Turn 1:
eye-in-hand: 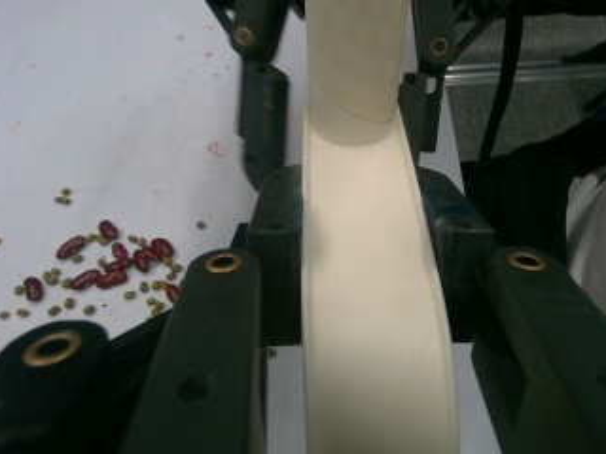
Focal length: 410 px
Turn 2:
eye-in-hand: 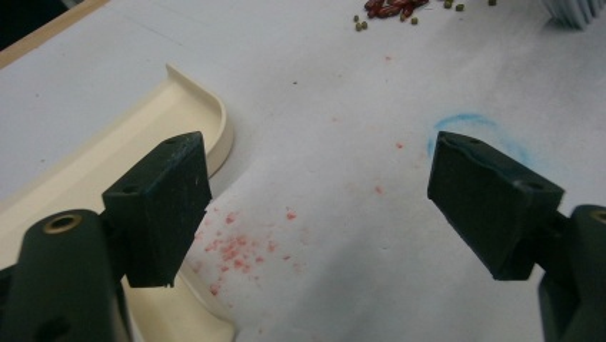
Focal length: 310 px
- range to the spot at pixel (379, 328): 12 centimetres
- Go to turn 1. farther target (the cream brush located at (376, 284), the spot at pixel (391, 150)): the spot at pixel (391, 150)
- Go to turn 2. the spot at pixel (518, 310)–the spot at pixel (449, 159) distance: 8 centimetres
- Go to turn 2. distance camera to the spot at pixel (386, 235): 14 centimetres
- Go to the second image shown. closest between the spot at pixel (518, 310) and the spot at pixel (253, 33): the spot at pixel (518, 310)
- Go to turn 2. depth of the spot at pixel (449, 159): 8 centimetres
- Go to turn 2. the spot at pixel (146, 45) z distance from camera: 27 centimetres
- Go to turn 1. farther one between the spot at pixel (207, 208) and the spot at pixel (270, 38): the spot at pixel (207, 208)
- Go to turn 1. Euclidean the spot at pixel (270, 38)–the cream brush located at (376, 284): 9 centimetres
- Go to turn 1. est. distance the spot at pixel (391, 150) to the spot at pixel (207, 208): 17 centimetres
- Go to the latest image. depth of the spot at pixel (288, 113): 20 centimetres
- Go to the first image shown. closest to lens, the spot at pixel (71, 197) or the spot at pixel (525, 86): the spot at pixel (71, 197)
